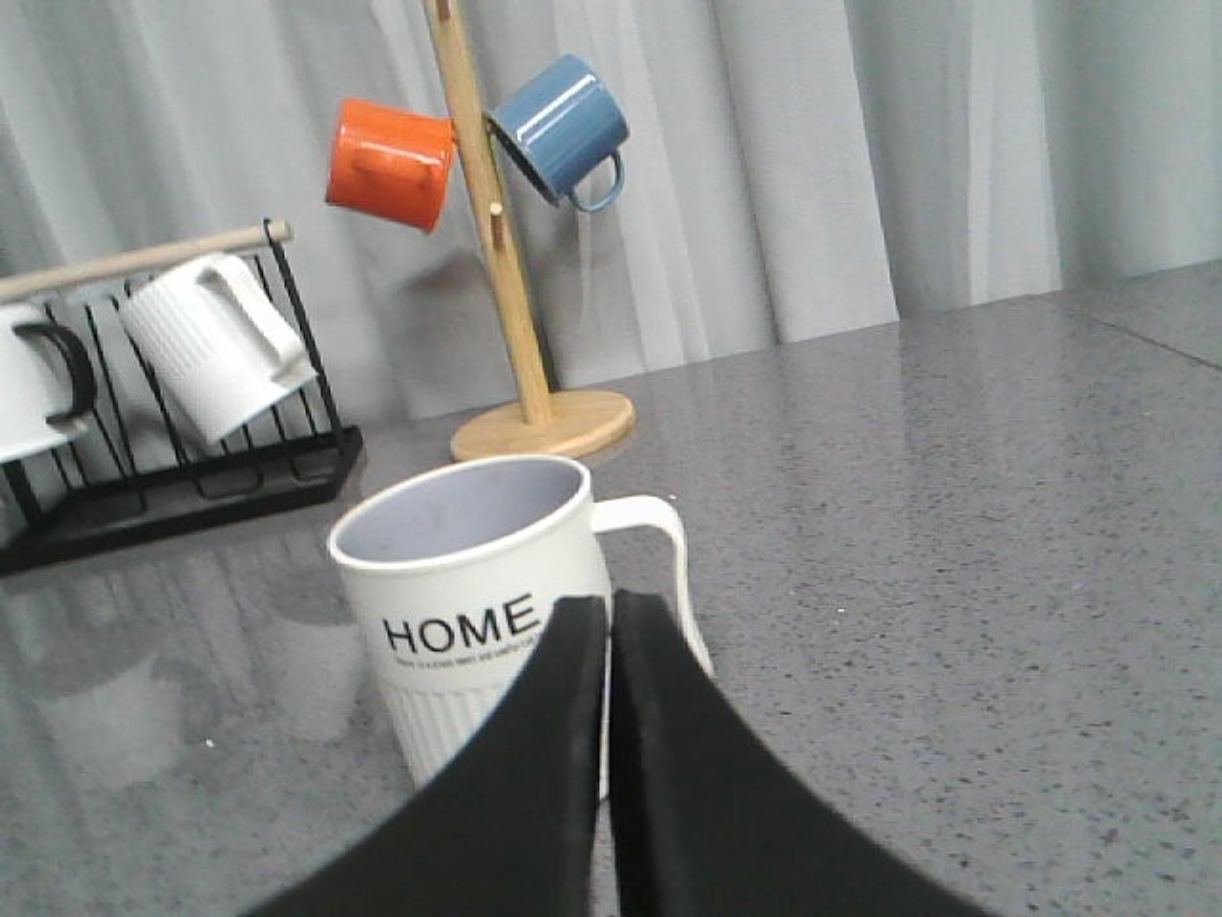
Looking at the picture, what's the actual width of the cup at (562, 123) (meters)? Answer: 0.071
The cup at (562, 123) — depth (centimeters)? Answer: 57.4
